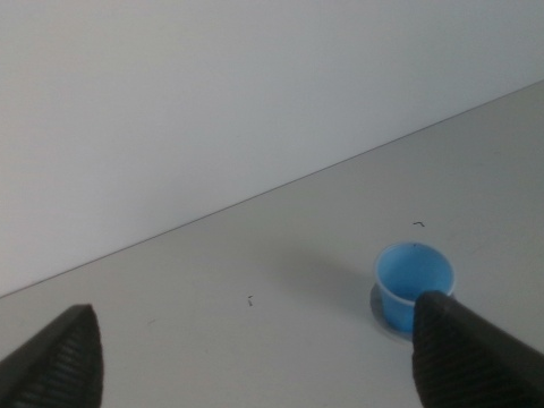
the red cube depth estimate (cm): not found
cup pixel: (x=413, y=278)
